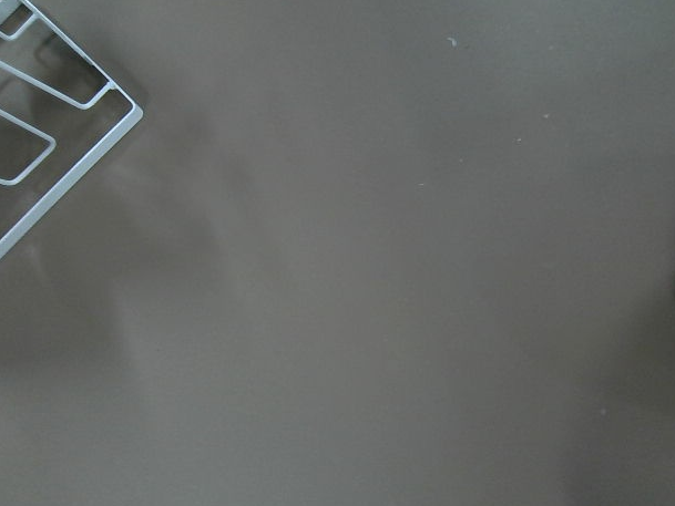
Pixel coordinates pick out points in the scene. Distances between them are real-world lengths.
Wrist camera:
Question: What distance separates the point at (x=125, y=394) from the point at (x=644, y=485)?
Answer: ~0.350 m

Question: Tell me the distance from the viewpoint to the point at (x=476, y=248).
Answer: ~0.353 m

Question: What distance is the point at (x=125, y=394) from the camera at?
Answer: ~0.348 m

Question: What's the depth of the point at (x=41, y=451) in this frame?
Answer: ~0.345 m

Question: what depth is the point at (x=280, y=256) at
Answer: ~0.355 m

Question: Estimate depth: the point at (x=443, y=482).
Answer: ~0.339 m

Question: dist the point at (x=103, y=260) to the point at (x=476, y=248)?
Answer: ~0.257 m

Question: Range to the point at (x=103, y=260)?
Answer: ~0.357 m

